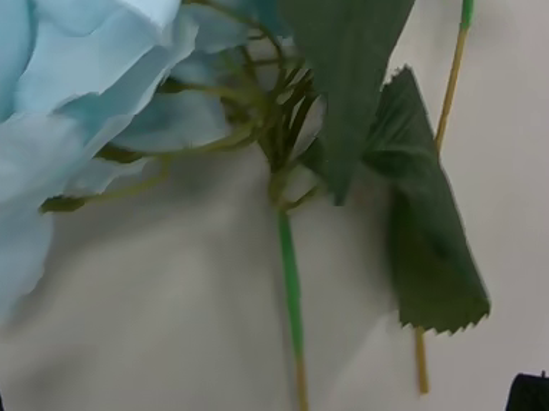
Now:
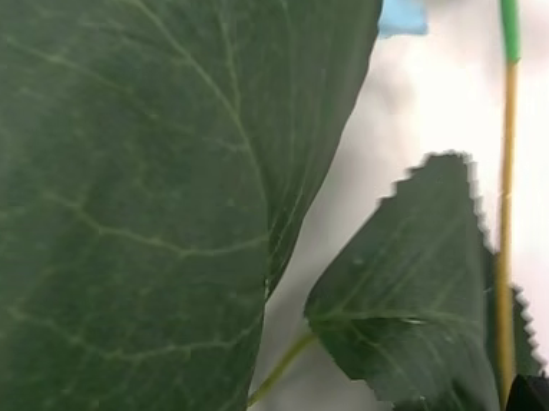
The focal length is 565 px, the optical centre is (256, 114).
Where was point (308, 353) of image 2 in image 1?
[304, 198]
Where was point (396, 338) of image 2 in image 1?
[401, 160]
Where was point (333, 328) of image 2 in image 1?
[366, 148]
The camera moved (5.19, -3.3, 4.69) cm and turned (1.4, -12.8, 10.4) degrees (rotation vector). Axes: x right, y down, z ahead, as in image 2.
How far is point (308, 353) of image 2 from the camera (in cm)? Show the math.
In image 1: (304, 198)
Lens distortion: small
With the camera's turn undone = (304, 198) rotated by (-1.4, 12.8, -10.4) degrees = (452, 194)
Shift in y = 194 - 353 = -159 px
Pixels from centre = 194 - 114 = 80 px
Depth = (focal length * move down - pixels from centre * move ahead) / shift = (565 * (-3.3) - 80 * 4.69) / (-159) = (-1864.5 - 375.2) / (-159) = -2239.7 / (-159) = 14.1 cm
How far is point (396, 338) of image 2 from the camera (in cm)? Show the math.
In image 1: (401, 160)
Lens distortion: small
With the camera's turn undone = (401, 160) rotated by (-1.4, 12.8, -10.4) degrees = (554, 137)
Shift in y = 137 - 338 = -201 px
Pixels from centre = 137 - 114 = 23 px
Depth = (focal length * move down - pixels from centre * move ahead) / shift = (565 * (-3.3) - 23 * 4.69) / (-201) = (-1864.5 - 107.87) / (-201) = -1972.37 / (-201) = 9.8 cm
